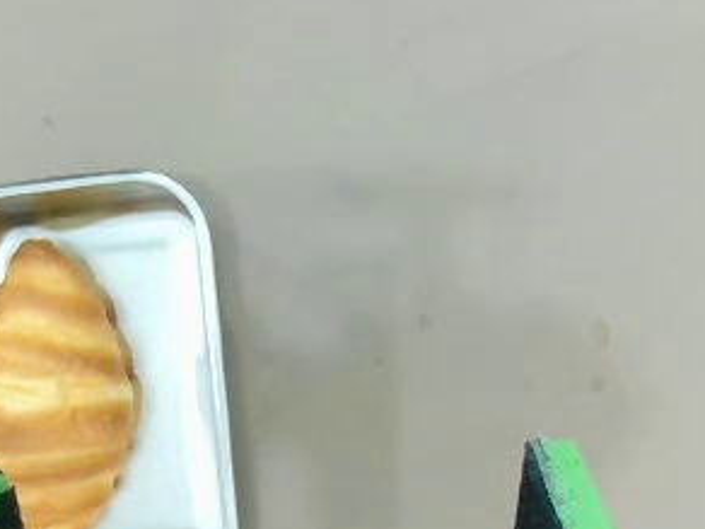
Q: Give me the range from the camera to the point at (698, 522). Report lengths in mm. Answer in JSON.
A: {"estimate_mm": 375}
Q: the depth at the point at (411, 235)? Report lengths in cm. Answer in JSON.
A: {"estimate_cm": 37.9}
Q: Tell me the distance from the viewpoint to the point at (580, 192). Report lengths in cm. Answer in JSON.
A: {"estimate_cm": 37.8}
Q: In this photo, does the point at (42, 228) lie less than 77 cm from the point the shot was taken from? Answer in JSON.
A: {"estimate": true}
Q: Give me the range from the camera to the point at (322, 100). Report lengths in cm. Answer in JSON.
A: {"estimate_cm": 38.1}
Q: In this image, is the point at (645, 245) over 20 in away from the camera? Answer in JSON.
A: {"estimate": false}
